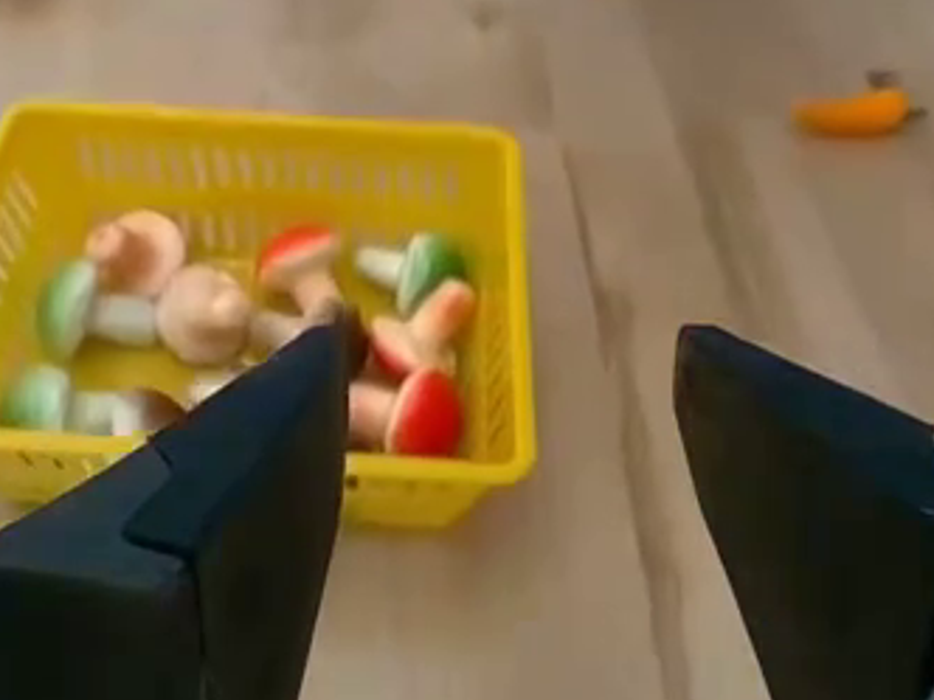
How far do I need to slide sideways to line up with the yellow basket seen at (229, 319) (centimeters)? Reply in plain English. The lateral offset of the yellow basket seen at (229, 319) from the gripper fingertips is 6.8 cm to the left.
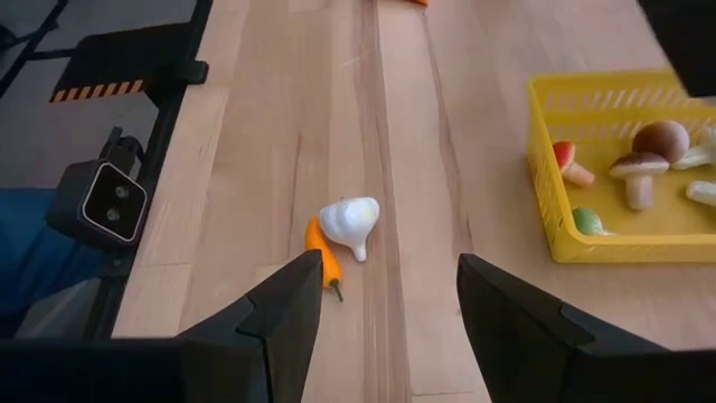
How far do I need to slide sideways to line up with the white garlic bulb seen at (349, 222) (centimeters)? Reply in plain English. The lateral offset of the white garlic bulb seen at (349, 222) from the gripper fingertips is 1.7 cm to the left.
